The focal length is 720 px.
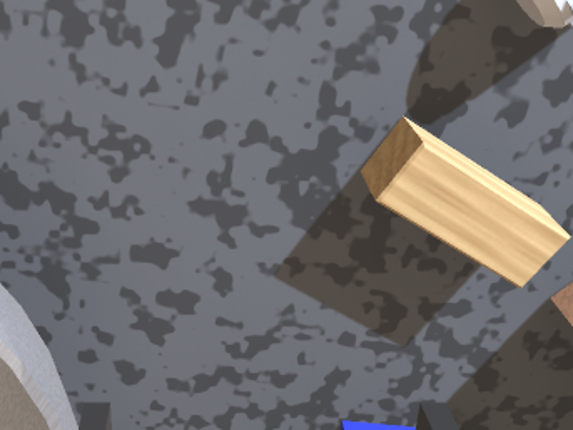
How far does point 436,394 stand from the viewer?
251mm

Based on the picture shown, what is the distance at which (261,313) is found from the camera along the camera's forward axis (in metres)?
0.229

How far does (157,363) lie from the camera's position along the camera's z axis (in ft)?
0.766

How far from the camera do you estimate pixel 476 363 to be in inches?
9.72

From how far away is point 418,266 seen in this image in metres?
0.227
